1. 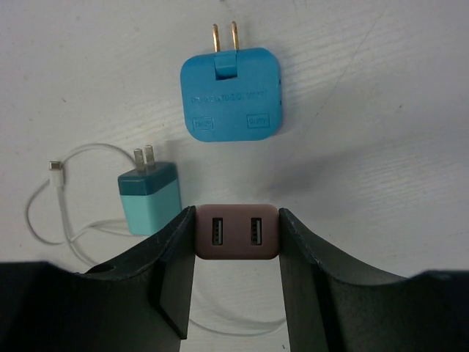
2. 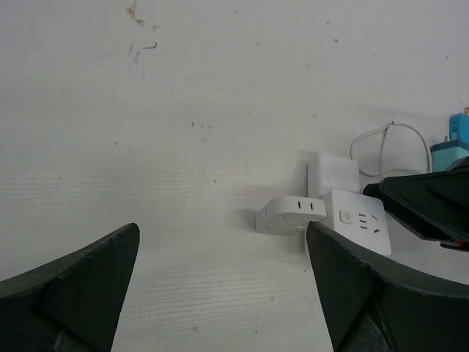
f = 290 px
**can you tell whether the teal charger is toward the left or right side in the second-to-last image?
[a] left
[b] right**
a

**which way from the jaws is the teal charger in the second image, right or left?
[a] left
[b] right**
b

